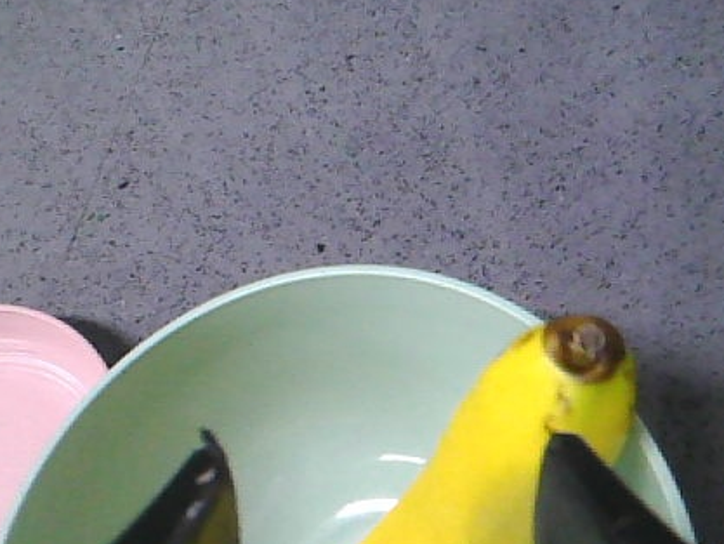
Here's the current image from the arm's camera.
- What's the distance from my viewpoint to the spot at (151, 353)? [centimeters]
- 27.5 centimeters.
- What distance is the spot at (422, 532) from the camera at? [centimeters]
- 24.6 centimeters.
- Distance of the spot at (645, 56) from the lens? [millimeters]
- 403 millimeters.
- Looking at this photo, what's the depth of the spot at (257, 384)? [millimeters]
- 293 millimeters.
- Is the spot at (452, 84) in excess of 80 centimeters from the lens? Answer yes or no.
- No.
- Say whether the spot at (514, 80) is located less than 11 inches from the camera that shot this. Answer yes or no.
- No.
